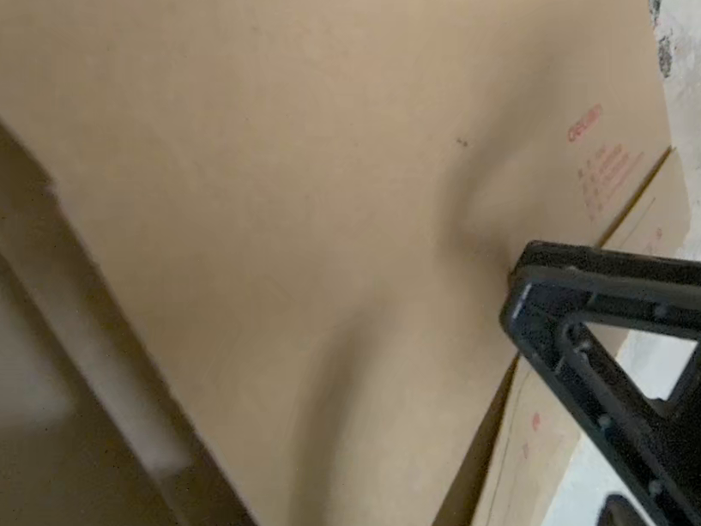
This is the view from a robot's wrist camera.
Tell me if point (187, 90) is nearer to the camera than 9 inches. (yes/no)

yes

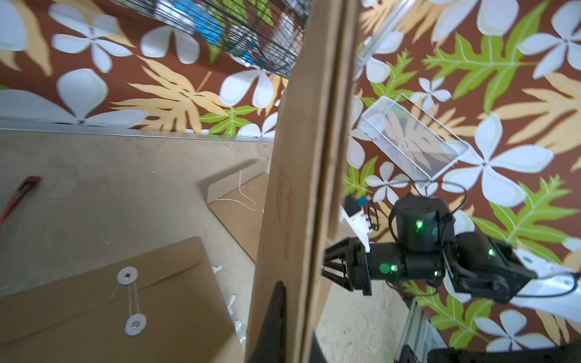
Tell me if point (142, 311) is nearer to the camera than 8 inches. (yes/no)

no

